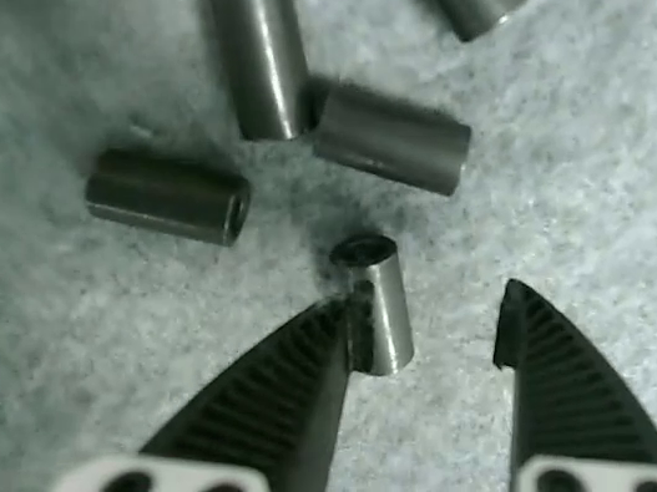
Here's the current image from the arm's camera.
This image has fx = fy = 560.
- distance from camera to the dark metal sleeve near (146, 192): 13.1 cm
- the dark metal sleeve near (146, 192) span across: 1.7 cm
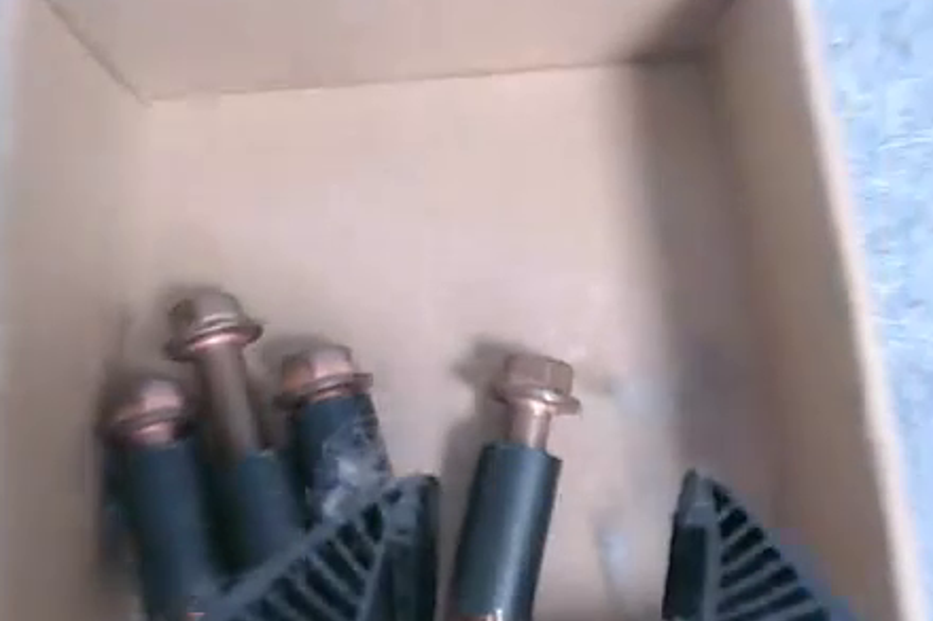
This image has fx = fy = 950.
- distance from camera to the dark metal sleeve near (503, 537): 18.8 cm
